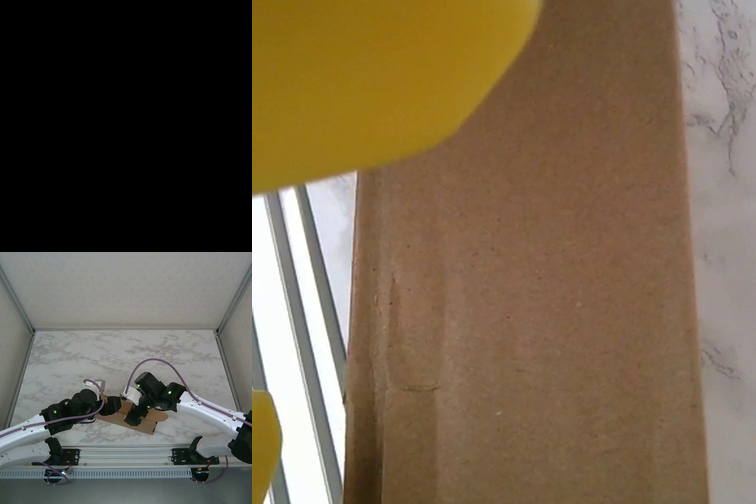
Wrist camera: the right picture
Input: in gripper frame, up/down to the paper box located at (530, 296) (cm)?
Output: up: 2.6
